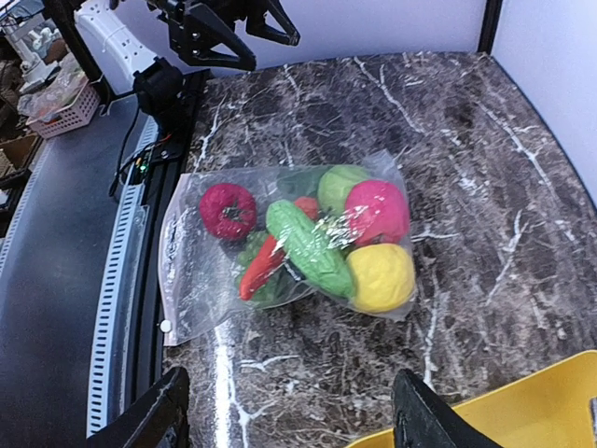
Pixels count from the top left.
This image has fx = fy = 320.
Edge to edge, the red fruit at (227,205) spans 75 mm.
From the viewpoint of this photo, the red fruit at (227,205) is 407 mm away.
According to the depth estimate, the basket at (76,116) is 664 mm from the camera.
